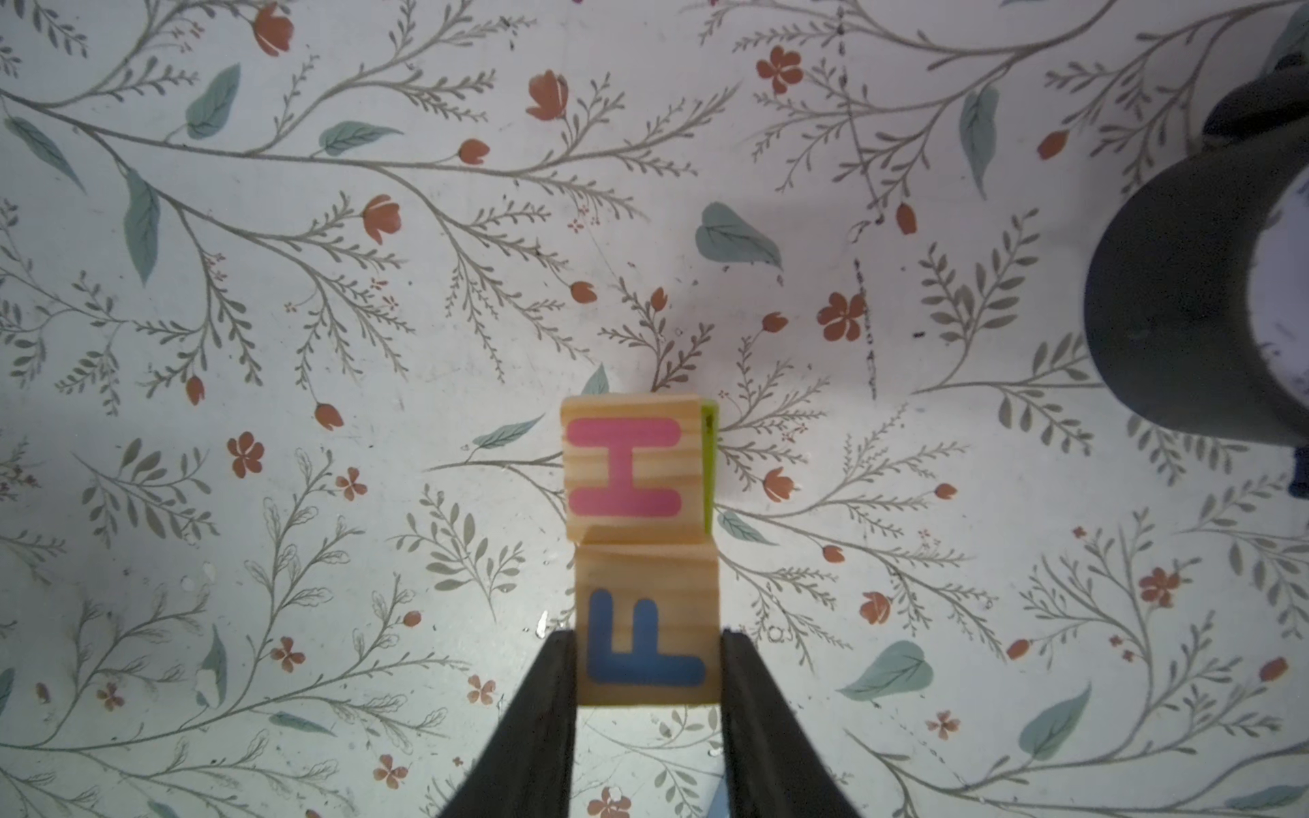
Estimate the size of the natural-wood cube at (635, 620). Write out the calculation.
True size: about 2.8 cm
Edge pixels: (576, 622), (719, 618)
Size in pixels = sqrt((719 - 576)^2 + (622 - 618)^2) = 143 px
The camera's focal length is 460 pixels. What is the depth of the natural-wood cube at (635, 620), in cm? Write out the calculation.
Depth = focal length * true size / size in pixels = 460 * 2.8 / 143 = 9.0 cm
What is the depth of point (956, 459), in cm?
16.3
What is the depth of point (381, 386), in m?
0.177
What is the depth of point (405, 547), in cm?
18.2
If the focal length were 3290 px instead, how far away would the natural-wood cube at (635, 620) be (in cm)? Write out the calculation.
Depth = focal length * true size / size in pixels = 3290 * 2.8 / 143 = 64.4 cm
